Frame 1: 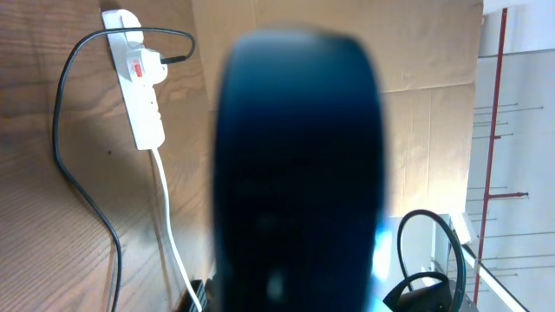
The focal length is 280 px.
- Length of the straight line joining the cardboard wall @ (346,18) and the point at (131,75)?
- ~0.620 meters.
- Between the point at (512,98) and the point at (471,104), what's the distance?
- ~3.301 meters.
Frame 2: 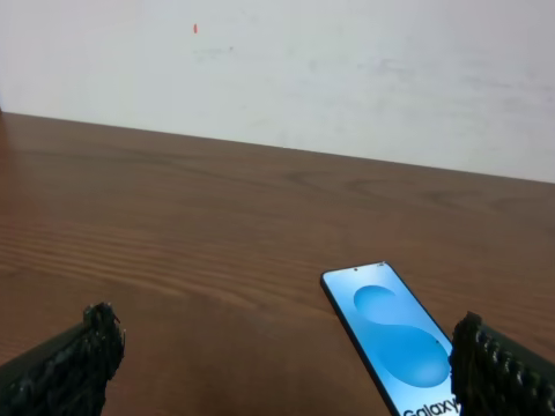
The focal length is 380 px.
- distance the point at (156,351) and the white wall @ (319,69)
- ~0.439 meters.
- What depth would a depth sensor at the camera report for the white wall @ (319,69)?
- ~0.551 meters.
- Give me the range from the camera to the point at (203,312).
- ~0.312 meters.
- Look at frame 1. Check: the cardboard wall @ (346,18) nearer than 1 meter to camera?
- Yes.
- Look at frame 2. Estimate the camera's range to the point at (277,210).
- ~0.455 meters.
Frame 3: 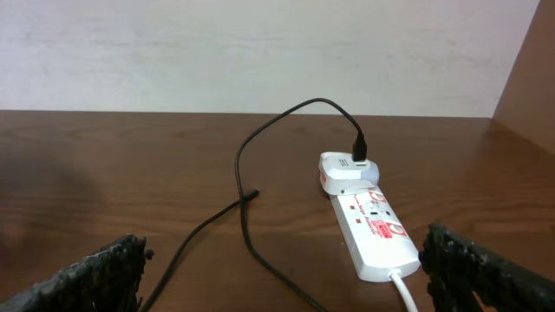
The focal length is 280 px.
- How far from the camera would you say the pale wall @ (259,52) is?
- ~0.554 meters.
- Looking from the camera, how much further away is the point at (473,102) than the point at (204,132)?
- ~0.100 meters.
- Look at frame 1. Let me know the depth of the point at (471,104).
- ~0.845 meters.
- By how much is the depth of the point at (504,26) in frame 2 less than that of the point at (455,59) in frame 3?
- 0.091 meters.
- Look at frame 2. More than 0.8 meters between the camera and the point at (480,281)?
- No.
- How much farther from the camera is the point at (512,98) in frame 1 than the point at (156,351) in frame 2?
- 3.008 meters.
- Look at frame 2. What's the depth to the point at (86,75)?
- ~0.602 meters.
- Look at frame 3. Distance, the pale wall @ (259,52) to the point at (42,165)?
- ~0.411 meters.
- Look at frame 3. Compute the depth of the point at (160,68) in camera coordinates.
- ~0.559 meters.
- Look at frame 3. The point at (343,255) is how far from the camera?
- ~0.298 meters.
